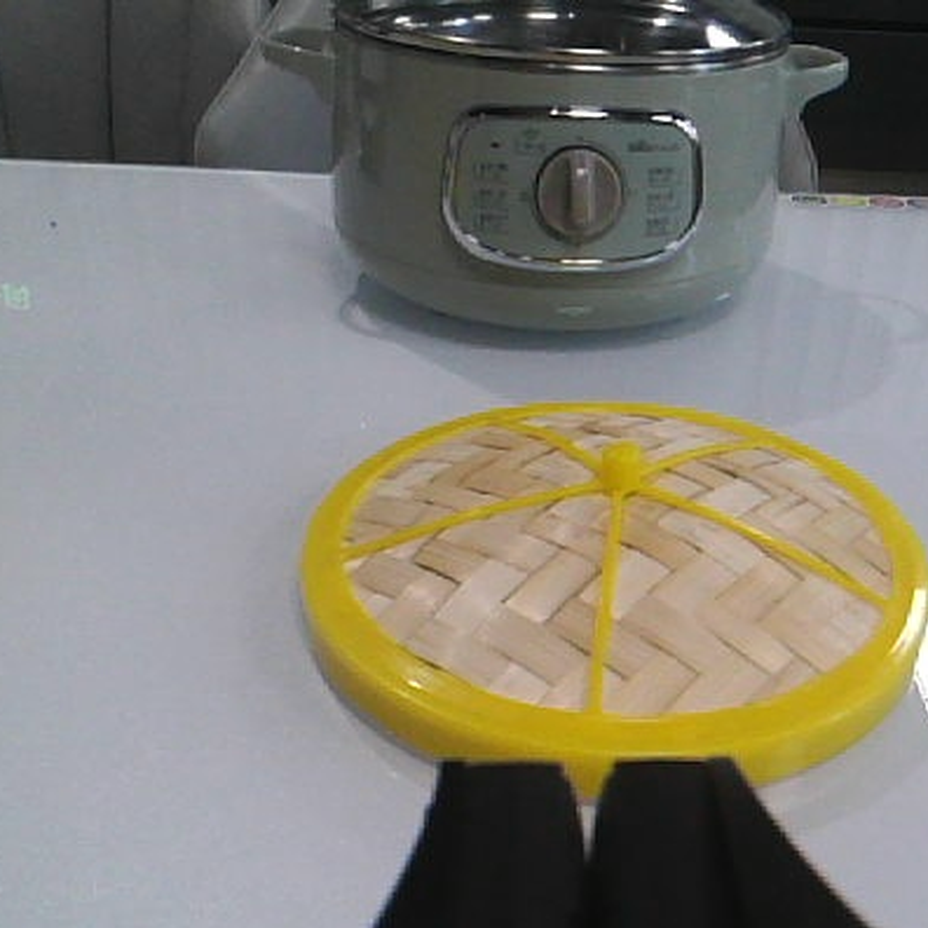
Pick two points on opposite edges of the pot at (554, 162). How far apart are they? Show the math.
Real size ≈ 22.7 cm
Edges: (333, 165), (776, 165)
Size in the image = 776 − 333 = 443 px
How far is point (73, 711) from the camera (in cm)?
34.9
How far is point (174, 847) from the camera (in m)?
0.31
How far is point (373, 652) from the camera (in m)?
0.35
